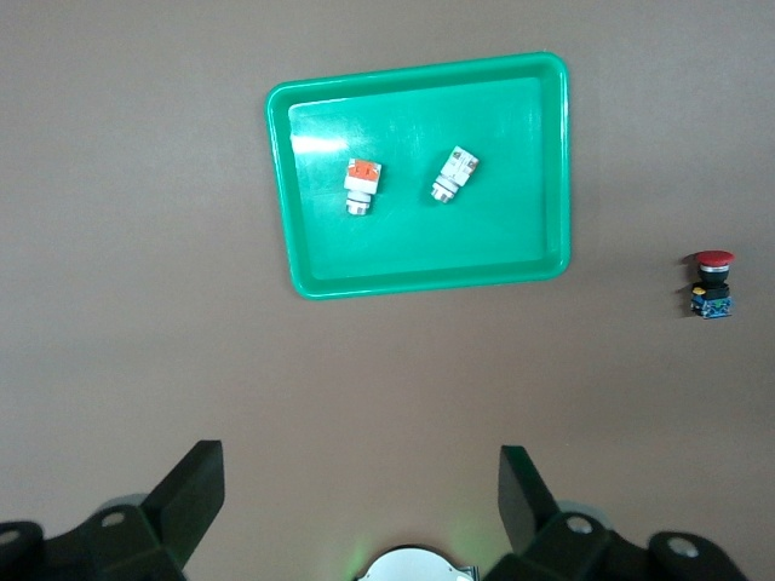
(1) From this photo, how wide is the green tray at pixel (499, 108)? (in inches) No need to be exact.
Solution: 13 inches
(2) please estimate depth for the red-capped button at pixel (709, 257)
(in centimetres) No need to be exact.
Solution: 56 centimetres
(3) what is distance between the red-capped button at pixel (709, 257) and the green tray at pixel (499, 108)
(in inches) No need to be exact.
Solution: 12 inches
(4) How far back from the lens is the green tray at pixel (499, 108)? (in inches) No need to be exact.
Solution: 21 inches
